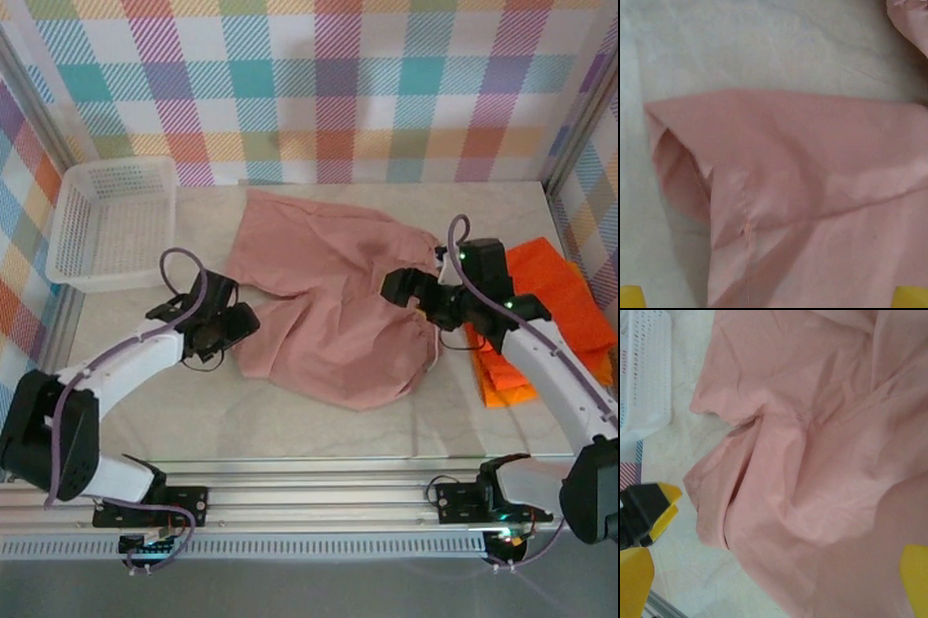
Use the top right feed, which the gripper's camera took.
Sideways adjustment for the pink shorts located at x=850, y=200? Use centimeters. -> Close to 3.7 centimeters to the right.
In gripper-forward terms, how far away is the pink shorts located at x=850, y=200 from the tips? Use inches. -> Something like 2.1 inches.
